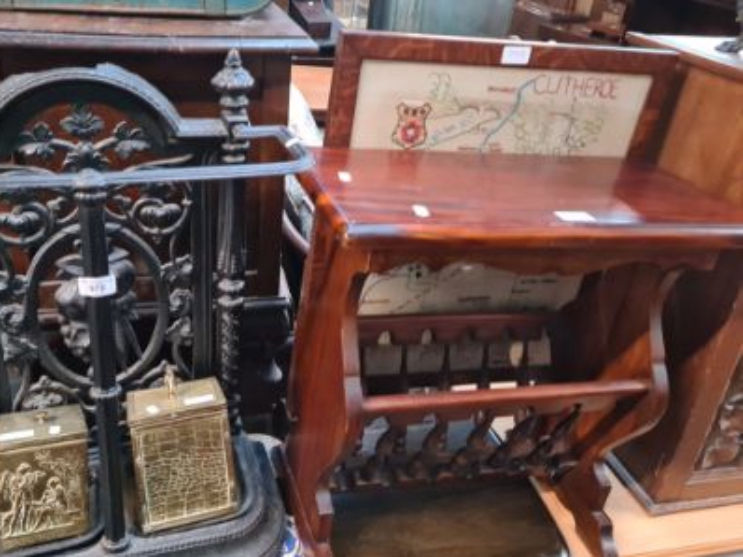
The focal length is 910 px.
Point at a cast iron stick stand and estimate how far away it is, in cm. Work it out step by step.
Pixel: (101, 357)
Edge pixels: (90, 171), (116, 548)
Apparent size = √((116 − 90)² + (548 − 171)²) = 378 px
True size ≈ 43.7 cm
Depth = focal length × true size ÷ apparent size = 910 × 43.7 ÷ 378 = 105.2 cm
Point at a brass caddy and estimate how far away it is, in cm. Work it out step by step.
Pixel: (182, 453)
Edge pixels: (168, 371), (185, 524)
Apparent size = √((185 − 168)² + (524 − 371)²) = 154 px
True size ≈ 19.4 cm
Depth = focal length × true size ÷ apparent size = 910 × 19.4 ÷ 154 = 114.6 cm
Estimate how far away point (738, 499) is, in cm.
136.5
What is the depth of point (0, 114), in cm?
96.1
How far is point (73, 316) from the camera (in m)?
1.081
